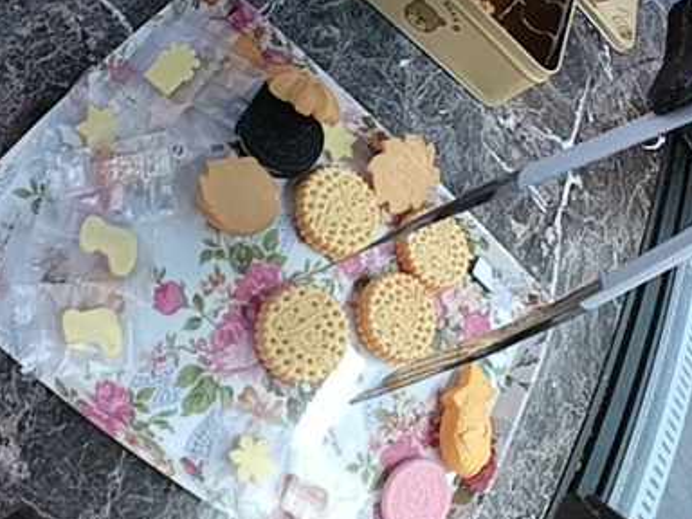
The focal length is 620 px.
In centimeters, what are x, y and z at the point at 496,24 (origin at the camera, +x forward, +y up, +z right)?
(35.7, 14.3, 9.5)

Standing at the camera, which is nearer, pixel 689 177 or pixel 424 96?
pixel 424 96

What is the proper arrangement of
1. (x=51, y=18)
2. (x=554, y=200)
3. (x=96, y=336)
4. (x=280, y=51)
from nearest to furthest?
1. (x=96, y=336)
2. (x=51, y=18)
3. (x=280, y=51)
4. (x=554, y=200)

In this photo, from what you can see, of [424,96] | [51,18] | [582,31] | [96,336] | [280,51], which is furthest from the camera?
[582,31]

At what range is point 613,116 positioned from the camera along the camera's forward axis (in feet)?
1.698

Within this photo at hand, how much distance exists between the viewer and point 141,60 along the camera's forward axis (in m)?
0.271

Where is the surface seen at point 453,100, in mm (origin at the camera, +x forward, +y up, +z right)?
(401, 106, 73)

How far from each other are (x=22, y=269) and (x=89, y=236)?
33 mm

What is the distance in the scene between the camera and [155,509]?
247 millimetres

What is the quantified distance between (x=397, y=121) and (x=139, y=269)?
187mm

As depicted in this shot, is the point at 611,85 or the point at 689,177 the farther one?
the point at 689,177

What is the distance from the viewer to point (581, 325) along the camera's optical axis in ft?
1.388

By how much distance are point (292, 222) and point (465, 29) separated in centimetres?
17.2

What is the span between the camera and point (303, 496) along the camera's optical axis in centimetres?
27.6

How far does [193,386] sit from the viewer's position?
264 mm

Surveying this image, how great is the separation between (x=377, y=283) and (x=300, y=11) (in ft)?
0.554

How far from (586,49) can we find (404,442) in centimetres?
39.9

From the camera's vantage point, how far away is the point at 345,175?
319 millimetres

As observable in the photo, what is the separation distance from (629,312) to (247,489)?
0.343 m

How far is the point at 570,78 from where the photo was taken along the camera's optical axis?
49.2cm

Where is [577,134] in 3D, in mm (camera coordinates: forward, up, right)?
(477, 100, 191)

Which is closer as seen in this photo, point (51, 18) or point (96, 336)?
point (96, 336)

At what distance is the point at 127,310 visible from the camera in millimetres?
249
